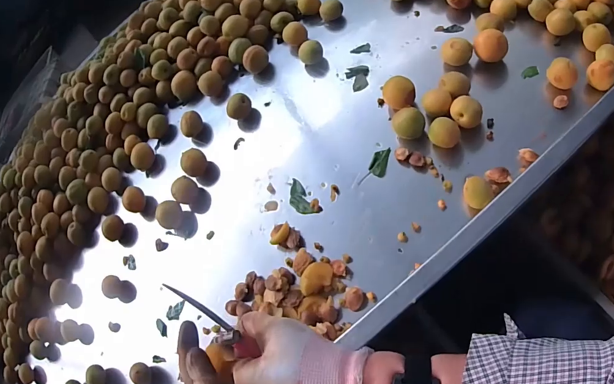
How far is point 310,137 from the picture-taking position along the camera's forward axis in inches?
22.00

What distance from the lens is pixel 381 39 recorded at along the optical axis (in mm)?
601

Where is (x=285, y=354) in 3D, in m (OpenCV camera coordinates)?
(-0.023, 0.124, 0.277)

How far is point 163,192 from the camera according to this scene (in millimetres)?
662

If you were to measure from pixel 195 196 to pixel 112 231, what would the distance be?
0.187 metres

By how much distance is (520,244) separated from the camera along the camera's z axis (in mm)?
521

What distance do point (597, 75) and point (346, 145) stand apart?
38.5 cm

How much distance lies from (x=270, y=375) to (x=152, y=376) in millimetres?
340

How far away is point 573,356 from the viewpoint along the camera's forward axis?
8.24 inches

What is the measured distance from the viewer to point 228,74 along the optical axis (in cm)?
69.0

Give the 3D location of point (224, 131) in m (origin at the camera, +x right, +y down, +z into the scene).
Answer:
(-0.147, -0.103, 0.642)

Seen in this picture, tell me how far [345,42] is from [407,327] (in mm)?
478

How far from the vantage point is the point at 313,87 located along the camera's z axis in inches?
23.70

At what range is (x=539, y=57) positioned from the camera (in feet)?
1.632

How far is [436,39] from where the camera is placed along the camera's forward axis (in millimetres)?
567

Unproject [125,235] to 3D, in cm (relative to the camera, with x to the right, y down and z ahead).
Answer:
(-33.7, 6.9, 62.7)
